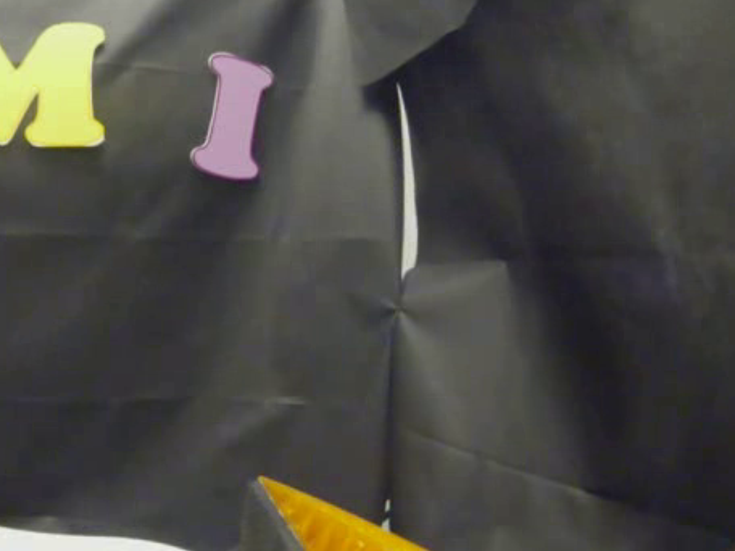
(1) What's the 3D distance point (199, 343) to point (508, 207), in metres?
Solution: ~0.697m.
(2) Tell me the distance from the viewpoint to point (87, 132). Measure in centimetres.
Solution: ~88.9cm.
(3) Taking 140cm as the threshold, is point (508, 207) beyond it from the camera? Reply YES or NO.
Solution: NO.
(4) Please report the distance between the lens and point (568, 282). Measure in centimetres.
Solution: ~77.9cm.
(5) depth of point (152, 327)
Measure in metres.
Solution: ~0.994m.
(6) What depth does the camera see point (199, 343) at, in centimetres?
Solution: ~104.5cm.
